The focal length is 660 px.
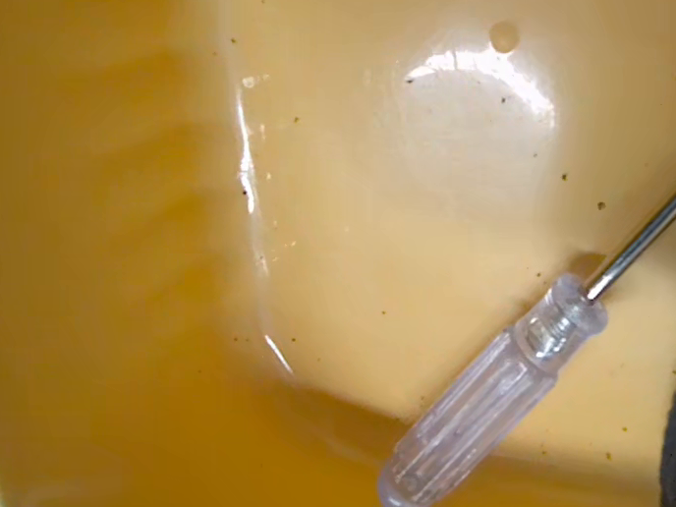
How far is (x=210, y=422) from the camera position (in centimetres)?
17.6

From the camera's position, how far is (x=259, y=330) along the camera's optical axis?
18.3 centimetres

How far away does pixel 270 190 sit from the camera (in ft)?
0.562

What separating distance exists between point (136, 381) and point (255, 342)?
29 millimetres

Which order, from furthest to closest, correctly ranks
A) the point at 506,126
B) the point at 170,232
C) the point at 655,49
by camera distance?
1. the point at 170,232
2. the point at 506,126
3. the point at 655,49

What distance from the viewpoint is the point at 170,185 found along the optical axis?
0.162 m

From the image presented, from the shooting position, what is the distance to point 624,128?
0.128 meters

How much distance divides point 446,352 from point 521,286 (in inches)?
1.03

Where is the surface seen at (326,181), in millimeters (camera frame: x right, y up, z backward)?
(-1, 16, -165)

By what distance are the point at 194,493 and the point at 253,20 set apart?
0.100 metres

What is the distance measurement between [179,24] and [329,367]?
8.4 centimetres

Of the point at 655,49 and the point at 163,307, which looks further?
the point at 163,307

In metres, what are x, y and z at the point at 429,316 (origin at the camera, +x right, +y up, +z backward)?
(0.023, -0.014, -0.165)

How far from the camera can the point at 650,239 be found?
0.133 meters

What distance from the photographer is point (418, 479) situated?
0.543 ft

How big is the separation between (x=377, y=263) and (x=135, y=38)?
6.8 cm

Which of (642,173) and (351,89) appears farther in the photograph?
(351,89)

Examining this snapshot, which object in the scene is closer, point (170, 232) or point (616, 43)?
point (616, 43)

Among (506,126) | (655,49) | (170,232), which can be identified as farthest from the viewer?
(170,232)

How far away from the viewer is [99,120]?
14.7 cm

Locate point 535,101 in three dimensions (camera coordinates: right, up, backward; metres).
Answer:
(0.042, 0.030, -0.135)

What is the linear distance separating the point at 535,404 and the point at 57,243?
0.102 metres

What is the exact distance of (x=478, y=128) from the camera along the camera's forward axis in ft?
0.468
